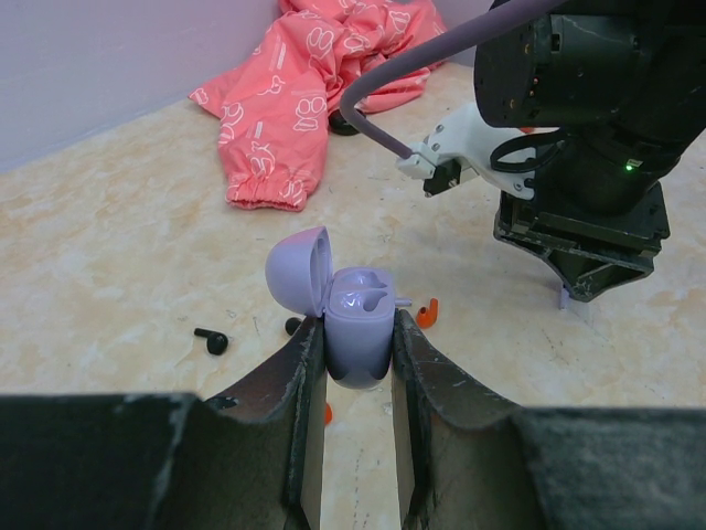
Which one's nearer, the open purple charging case at (x=361, y=315) or the black earbud at (x=212, y=343)? Answer: That's the open purple charging case.
Which one's nearer, the orange-red earbud at (x=427, y=315) or point (x=77, y=115)? Answer: That's the orange-red earbud at (x=427, y=315).
Which one's nearer, point (x=337, y=459) or point (x=458, y=296)? Answer: That's point (x=337, y=459).
Which one's nearer, point (x=303, y=380) or point (x=391, y=27)? Answer: That's point (x=303, y=380).
What's the 3D distance the orange-red earbud at (x=427, y=315) to point (x=303, y=380), in cm? Roughly is fine. Answer: Around 24 centimeters, point to point.
Depth reading at point (x=493, y=330), in cm? Roughly is fine. Answer: I'd estimate 32 centimeters.
How far does the camera sit from point (x=542, y=372), in cm? Roughly is fine. Answer: 30 centimeters or so.
